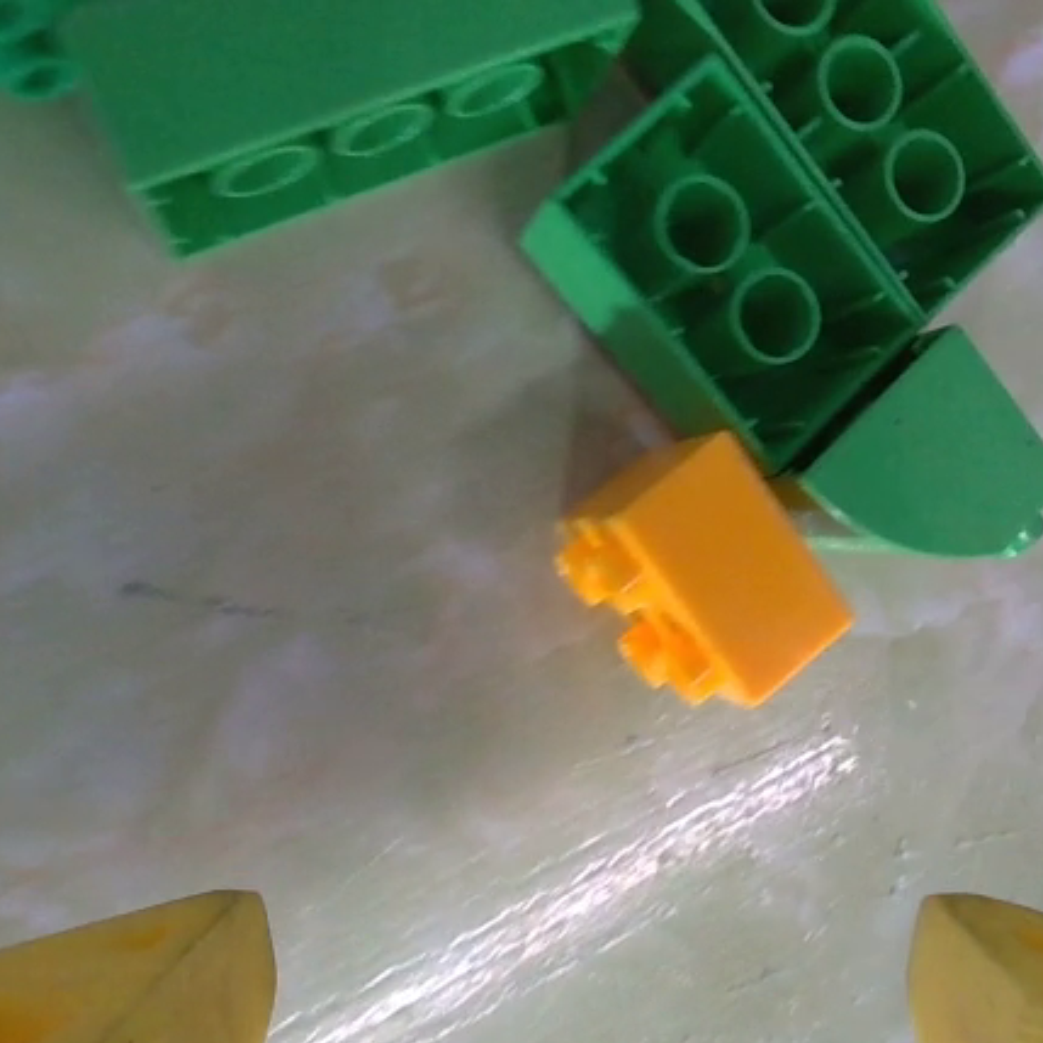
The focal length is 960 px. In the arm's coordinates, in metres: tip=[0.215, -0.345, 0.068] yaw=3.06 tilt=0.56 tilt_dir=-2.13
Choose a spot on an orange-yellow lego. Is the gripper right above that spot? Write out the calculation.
Orange-yellow lego: at (684, 540)
Spot straight below the gripper: (493, 768)
Gap right in the picture ≈ 0.018 m
Gap up in the picture ≈ 0.035 m
Picture right, in the arm's axes = (cos(yaw), sin(yaw)) = (cos(3.06), sin(3.06)) = (-0.997, 0.082)
Picture up, in the arm's axes = (-sin(yaw), cos(yaw)) = (-0.082, -0.997)
Move = gap right · picture right + gap up · picture up = 0.018 · (-0.997, 0.082) + 0.035 · (-0.082, -0.997) = (-0.021, -0.033) m
Goal = tip + move = (0.215, -0.345) + (-0.021, -0.033) = (0.194, -0.378) m
Length of the move = √((-0.021)² + (-0.033)²) = 0.039 m
Lined up (within 0.02 m)? 0.039 ≥ 0.02, so no
